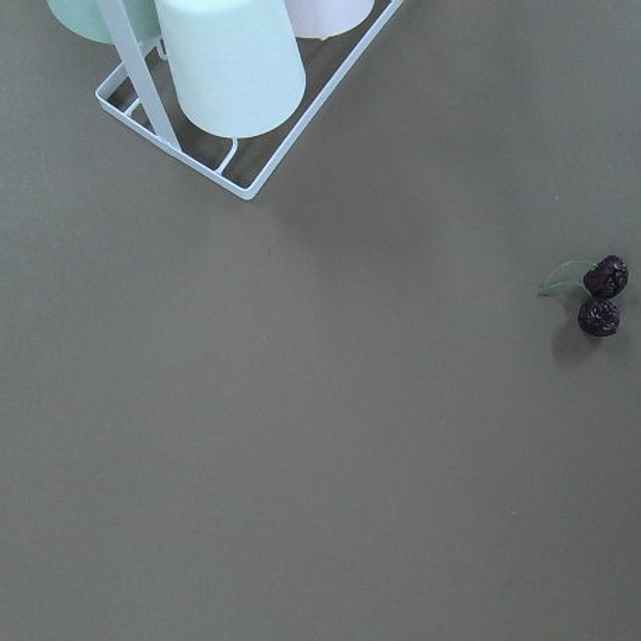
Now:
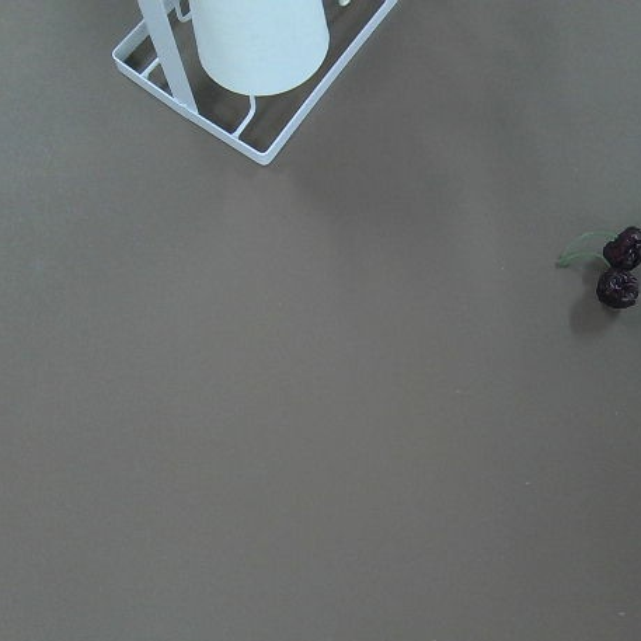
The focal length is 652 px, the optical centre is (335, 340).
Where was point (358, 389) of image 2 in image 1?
[342, 421]
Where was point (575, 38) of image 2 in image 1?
[553, 67]
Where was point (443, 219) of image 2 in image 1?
[425, 250]
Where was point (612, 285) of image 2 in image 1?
[592, 314]
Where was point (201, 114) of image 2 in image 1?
[183, 150]
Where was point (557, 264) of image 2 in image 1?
[539, 293]
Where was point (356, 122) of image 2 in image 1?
[338, 155]
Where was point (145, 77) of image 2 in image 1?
[127, 115]
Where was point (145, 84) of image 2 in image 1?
[127, 122]
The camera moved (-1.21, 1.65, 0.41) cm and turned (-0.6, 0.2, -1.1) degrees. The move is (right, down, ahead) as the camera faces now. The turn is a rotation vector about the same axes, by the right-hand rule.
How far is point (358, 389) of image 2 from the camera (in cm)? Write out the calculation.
Same point in image 1: (342, 421)
Lens distortion: small
Without the rotation = (342, 421) rotated by (0.6, -0.2, 1.1) degrees = (338, 414)
Parallax in y = 414 − 389 = 25 px
Pixels from centre = 414 − 340 = 74 px
Depth = (focal length × move down − pixels from centre × move ahead) ÷ parallax = (652 × 1.65 − 74 × 0.41) ÷ 25 = (1075.8 − 30.34) ÷ 25 = 1045.46 ÷ 25 = 41.8 cm
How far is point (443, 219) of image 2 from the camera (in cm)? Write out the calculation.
Same point in image 1: (425, 250)
Lens distortion: small
Without the rotation = (425, 250) rotated by (0.6, -0.2, 1.1) degrees = (425, 245)
Parallax in y = 245 − 219 = 26 px
Pixels from centre = 245 − 340 = -95 px
Depth = (focal length × move down − pixels from centre × move ahead) ÷ parallax = (652 × 1.65 − (-95) × 0.41) ÷ 26 = (1075.8 − (-38.95)) ÷ 26 = 1114.75 ÷ 26 = 42.9 cm
